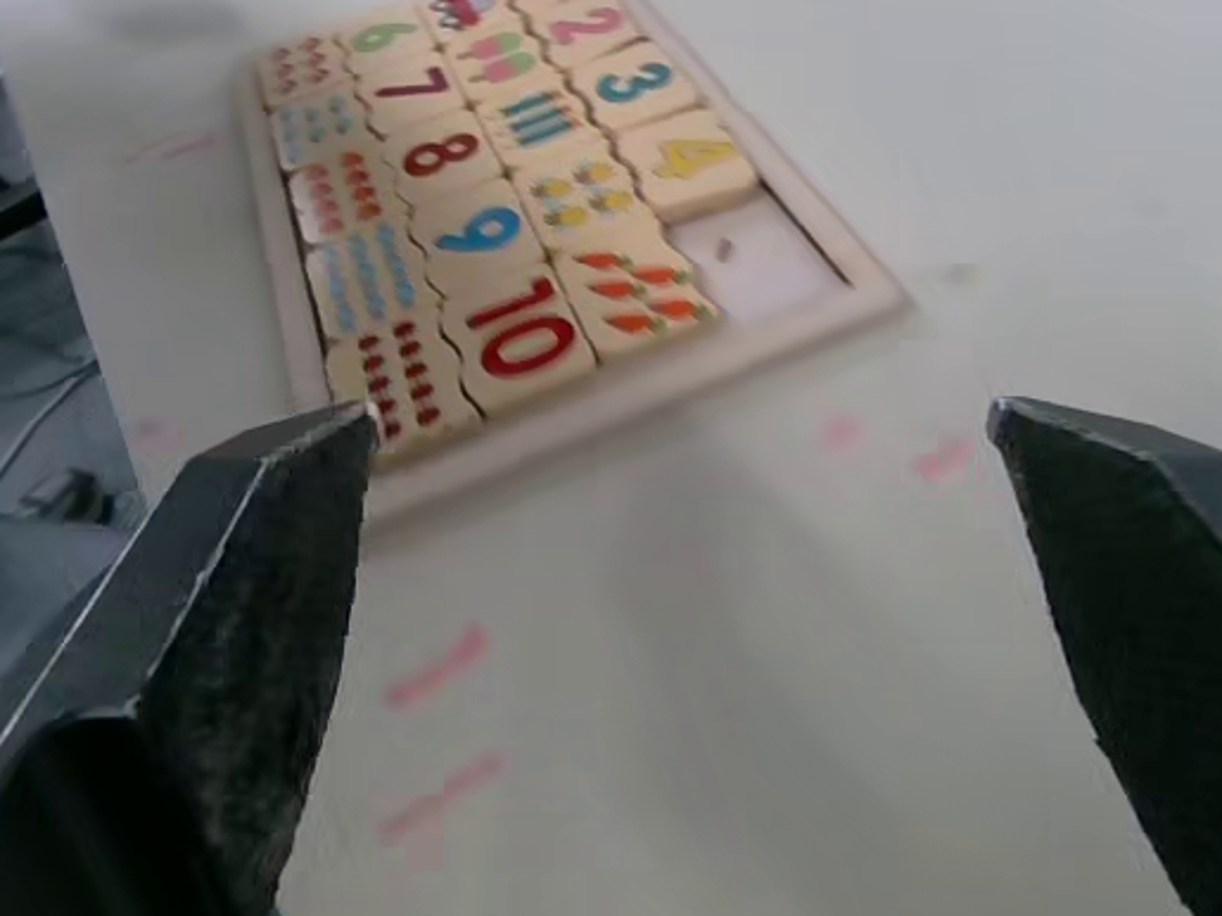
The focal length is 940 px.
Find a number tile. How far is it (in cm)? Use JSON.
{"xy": [694, 169], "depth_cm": 23.4}
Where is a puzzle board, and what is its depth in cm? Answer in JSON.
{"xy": [535, 233], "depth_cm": 23.0}
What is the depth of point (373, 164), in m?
0.259
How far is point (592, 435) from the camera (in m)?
0.192
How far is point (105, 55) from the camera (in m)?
0.339
